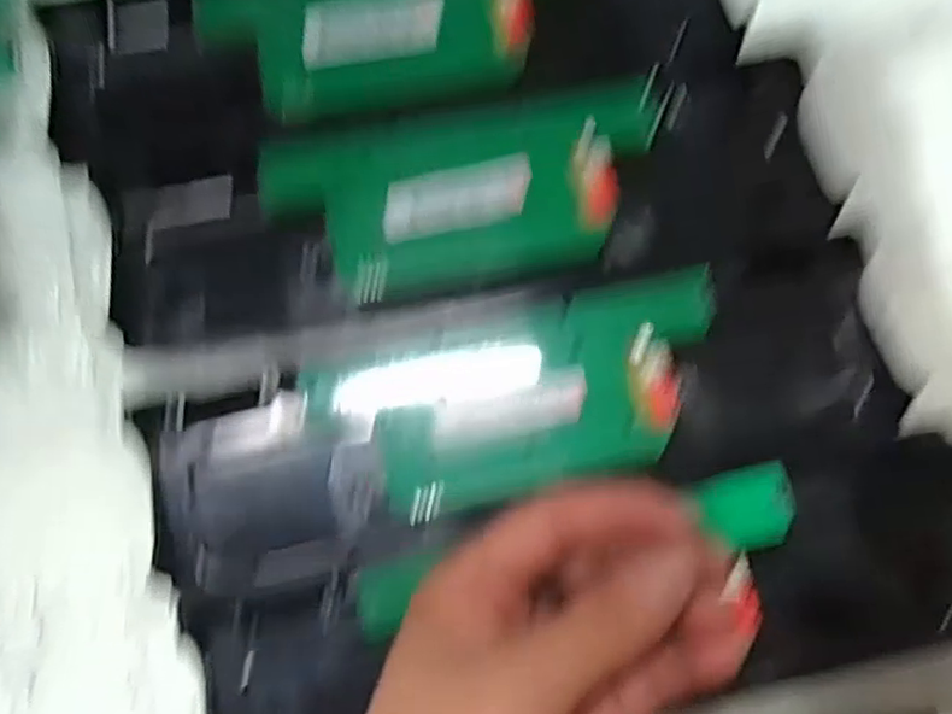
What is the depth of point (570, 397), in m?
0.254
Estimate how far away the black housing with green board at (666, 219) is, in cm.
27.2
